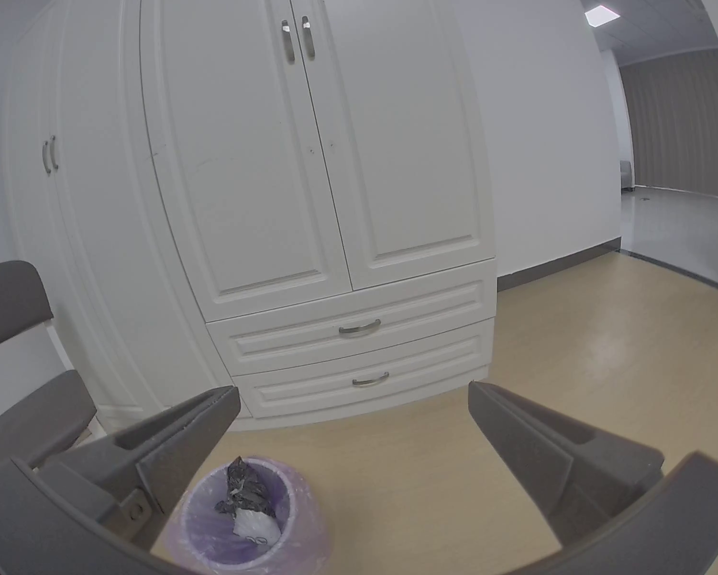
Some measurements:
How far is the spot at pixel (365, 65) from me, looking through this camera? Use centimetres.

Roughly 41.8 centimetres from the viewpoint.

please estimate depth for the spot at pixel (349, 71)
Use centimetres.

Somewhere near 42.0 centimetres.

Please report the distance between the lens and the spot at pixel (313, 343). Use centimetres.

Maybe 64.7 centimetres.

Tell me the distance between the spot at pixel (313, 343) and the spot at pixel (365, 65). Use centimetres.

Somewhere around 68.4 centimetres.

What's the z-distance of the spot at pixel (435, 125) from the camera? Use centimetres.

Somewhere near 48.6 centimetres.

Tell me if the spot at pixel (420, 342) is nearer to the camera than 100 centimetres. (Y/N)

Y.

